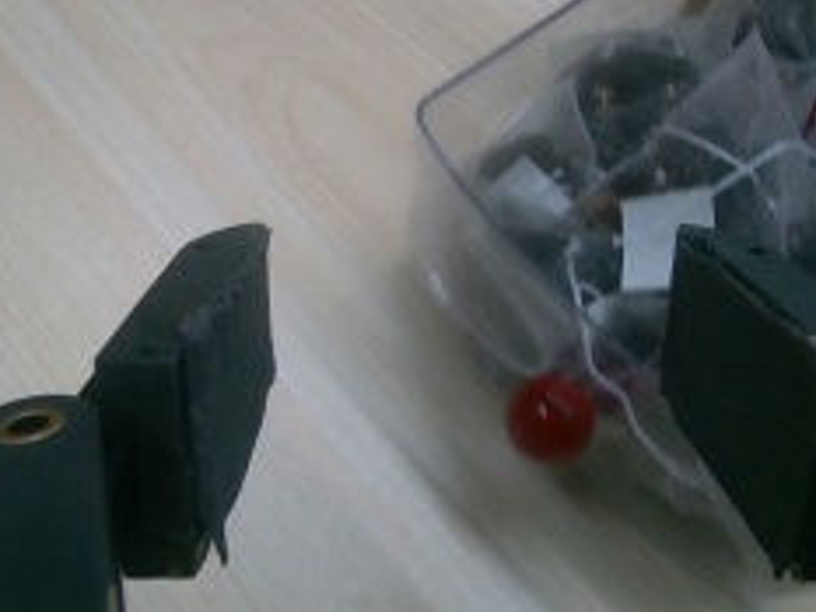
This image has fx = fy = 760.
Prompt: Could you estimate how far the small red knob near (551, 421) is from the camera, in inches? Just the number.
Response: 5.6

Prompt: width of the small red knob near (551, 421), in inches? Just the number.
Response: 0.7

